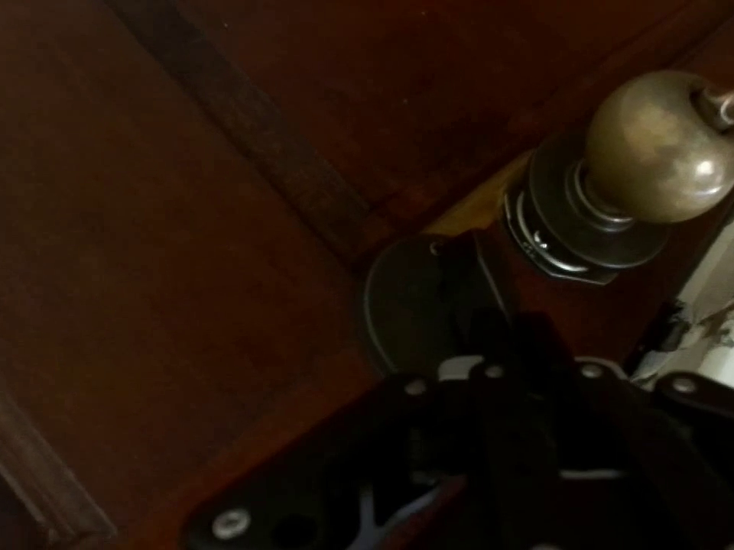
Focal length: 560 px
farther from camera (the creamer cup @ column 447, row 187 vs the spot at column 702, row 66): no creamer cup visible
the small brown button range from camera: no small brown button in view
front-most of the brown door @ column 149, row 266, the spot at column 222, row 79: the brown door @ column 149, row 266
camera-nearest of the spot at column 223, row 189 and the round brass door handle: the round brass door handle
